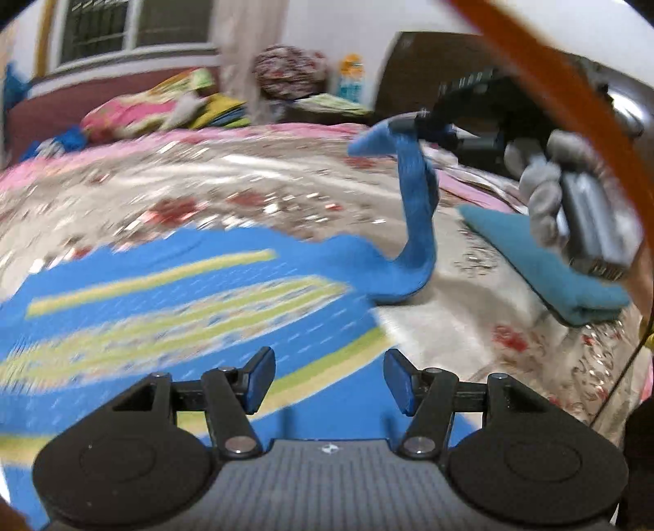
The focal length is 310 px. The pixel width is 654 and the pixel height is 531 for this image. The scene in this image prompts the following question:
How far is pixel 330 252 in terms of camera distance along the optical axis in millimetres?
318

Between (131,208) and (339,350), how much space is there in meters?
0.41

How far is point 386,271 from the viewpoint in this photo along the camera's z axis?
1.053 feet

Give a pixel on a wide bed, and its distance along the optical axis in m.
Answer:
[285,191], 0.536 m

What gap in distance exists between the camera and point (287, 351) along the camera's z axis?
0.23m

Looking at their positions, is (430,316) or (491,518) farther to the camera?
(430,316)

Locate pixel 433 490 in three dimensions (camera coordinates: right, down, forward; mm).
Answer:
(20, 39, 45)

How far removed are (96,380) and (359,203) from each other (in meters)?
0.49

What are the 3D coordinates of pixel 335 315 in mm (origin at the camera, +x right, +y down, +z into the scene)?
(5, 26, 250)

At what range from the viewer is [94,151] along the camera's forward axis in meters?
0.74

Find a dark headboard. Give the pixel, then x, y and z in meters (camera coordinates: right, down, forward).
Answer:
(413, 77), at (0.409, -0.997, 1.189)

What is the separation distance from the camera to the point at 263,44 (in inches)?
64.15

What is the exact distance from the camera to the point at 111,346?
19.2cm

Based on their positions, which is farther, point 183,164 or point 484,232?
point 183,164

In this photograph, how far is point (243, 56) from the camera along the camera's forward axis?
1.57m

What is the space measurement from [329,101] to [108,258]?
162.2cm

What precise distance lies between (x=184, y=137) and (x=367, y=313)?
95.4cm

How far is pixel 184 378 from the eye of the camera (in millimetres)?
187

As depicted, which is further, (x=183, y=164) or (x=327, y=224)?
(x=183, y=164)
